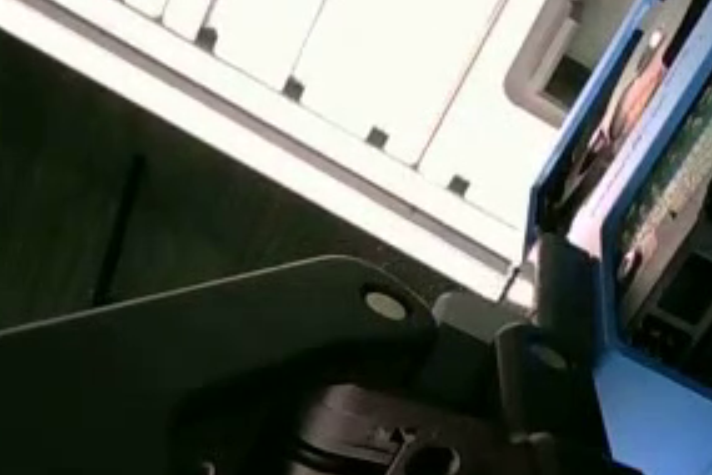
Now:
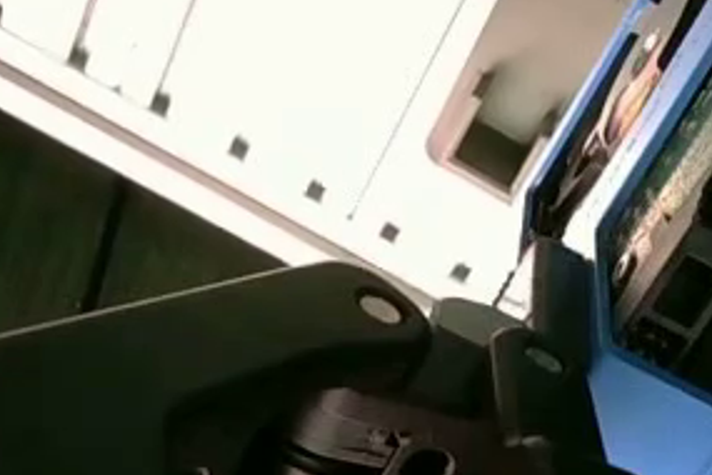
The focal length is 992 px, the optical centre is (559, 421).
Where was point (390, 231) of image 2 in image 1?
[460, 184]
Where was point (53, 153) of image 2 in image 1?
[65, 134]
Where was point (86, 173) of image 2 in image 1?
[99, 155]
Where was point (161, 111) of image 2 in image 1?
[207, 46]
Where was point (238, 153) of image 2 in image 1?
[292, 94]
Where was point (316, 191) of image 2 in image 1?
[377, 138]
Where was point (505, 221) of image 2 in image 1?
hidden
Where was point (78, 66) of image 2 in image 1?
out of view
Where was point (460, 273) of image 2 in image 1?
hidden
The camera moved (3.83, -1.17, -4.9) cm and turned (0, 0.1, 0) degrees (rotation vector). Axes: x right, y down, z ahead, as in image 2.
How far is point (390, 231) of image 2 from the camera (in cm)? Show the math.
In image 1: (460, 184)
Lens distortion: small
With the camera's turn undone = (460, 184) rotated by (0, -0.1, 0) degrees = (458, 184)
Parallax in x = 458 - 390 = 68 px
Pixels from centre = 458 - 559 = -101 px
Depth = (focal length × move right - pixels from centre × move ahead) / parallax = (992 × 3.83 - (-101) × (-4.9)) / 68 = (3799.36 - 494.9) / 68 = 3304.46 / 68 = 48.6 cm
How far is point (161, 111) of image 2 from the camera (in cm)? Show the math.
In image 1: (207, 46)
Lens distortion: small
With the camera's turn undone = (207, 46) rotated by (0, -0.1, 0) degrees = (205, 46)
Parallax in y = 46 - 111 = -65 px
Pixels from centre = 46 - 421 = -375 px
Depth = (focal length × move down - pixels from centre × move ahead) / parallax = (992 × (-1.17) - (-375) × (-4.9)) / (-65) = (-1160.64 - 1837.5) / (-65) = -2998.14 / (-65) = 46.1 cm
